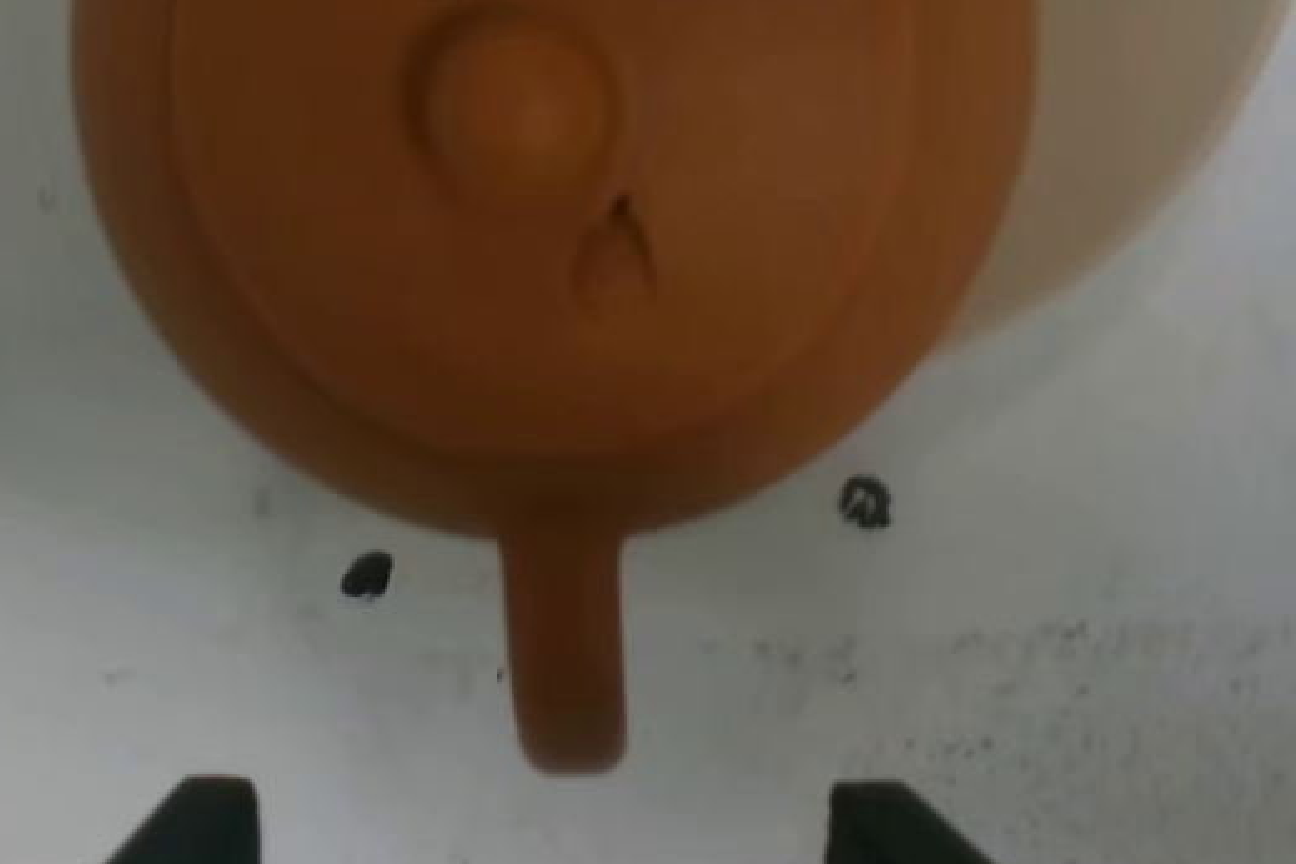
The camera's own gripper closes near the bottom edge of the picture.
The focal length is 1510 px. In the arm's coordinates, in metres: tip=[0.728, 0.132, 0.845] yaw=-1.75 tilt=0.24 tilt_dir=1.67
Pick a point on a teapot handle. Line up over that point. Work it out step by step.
Teapot handle: at (565, 655)
Spot straight below the gripper: (595, 685)
Error right in the picture: about -0.003 m
Error up in the picture: about 0.002 m
Picture right, in the arm's axes = (cos(yaw), sin(yaw)) = (cos(-1.75), sin(-1.75)) = (-0.178, -0.984)
Picture up, in the arm's axes = (-sin(yaw), cos(yaw)) = (0.984, -0.178)
Move = error right * picture right + error up * picture up = -0.003 * (-0.178, -0.984) + 0.002 * (0.984, -0.178) = (0.003, 0.003) m
New position = tip + move = (0.728, 0.132) + (0.003, 0.003) = (0.731, 0.135) m
Length of the move = sqrt(0.003^2 + 0.003^2) = 0.004 m
Lined up before moving (within 0.02 m)? 0.004 < 0.02, so yes
